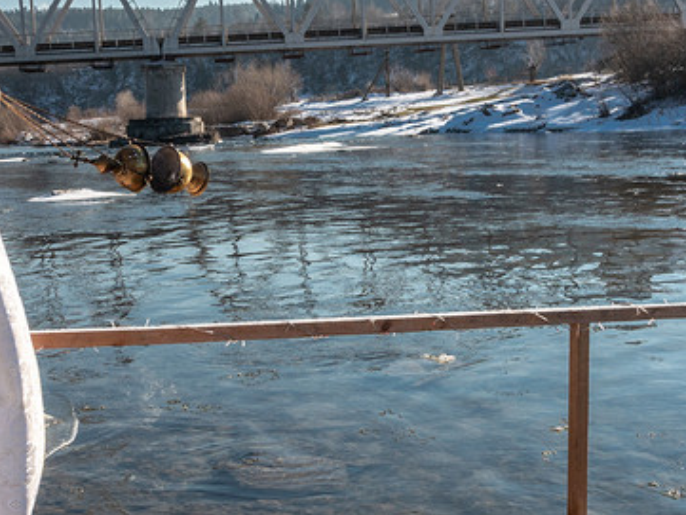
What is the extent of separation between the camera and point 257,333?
4160mm

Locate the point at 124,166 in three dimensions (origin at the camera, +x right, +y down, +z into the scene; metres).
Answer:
(-0.68, -0.28, 3.63)

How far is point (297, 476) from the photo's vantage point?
6.69m

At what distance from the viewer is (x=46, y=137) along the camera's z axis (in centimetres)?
441

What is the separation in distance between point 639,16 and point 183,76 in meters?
23.4

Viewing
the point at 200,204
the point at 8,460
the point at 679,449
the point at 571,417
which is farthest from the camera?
the point at 200,204

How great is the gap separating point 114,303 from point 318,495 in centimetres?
767

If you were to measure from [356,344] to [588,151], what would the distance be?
1102 inches

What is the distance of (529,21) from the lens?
65.4m

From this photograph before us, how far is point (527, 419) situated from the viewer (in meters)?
7.77

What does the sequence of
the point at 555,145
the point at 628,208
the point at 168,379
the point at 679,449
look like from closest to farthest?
the point at 679,449 < the point at 168,379 < the point at 628,208 < the point at 555,145

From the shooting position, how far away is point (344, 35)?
65.1m

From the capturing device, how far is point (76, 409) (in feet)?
27.5

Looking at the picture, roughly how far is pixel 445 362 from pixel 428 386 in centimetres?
84

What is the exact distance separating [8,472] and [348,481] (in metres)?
4.01

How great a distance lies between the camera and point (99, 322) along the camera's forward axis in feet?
39.6

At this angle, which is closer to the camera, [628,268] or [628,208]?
[628,268]

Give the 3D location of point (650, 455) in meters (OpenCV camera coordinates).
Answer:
(1.82, 1.17, 6.89)

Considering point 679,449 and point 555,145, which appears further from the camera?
point 555,145

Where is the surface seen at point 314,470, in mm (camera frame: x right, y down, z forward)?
(-169, 1251, 6791)

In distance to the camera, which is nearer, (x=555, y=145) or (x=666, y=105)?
(x=555, y=145)

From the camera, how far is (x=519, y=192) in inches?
988

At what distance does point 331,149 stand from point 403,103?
2621 cm
